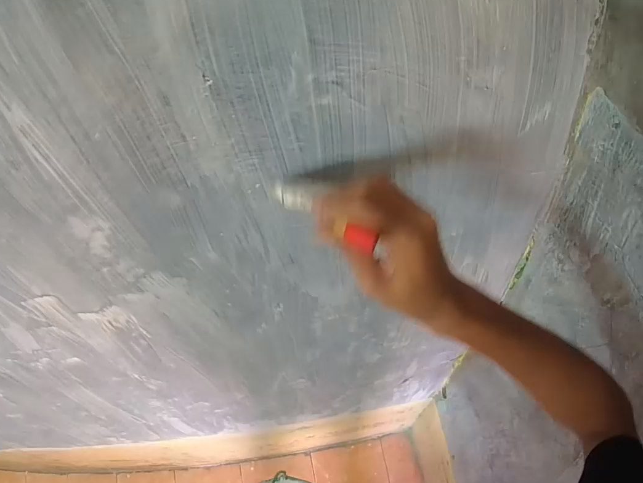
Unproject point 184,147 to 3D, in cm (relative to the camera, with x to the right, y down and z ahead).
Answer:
(-12.5, -9.2, 33.2)

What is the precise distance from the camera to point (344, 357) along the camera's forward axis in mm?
751

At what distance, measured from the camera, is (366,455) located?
1.381 m

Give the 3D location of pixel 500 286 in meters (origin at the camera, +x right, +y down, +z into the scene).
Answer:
(0.338, 0.071, 0.652)

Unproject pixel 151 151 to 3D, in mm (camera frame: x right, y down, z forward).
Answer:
(-156, -90, 326)

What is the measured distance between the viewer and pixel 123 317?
498 millimetres

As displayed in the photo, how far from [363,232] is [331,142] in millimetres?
155

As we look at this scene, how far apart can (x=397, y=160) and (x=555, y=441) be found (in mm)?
551

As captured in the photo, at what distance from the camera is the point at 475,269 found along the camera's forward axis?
597mm

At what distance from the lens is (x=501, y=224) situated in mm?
522

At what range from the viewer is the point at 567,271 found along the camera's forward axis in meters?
0.489

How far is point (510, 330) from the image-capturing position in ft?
0.968

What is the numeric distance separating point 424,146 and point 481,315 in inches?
7.52

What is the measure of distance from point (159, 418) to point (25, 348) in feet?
1.455

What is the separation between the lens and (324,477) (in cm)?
133.8

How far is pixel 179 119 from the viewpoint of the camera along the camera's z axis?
31.0cm
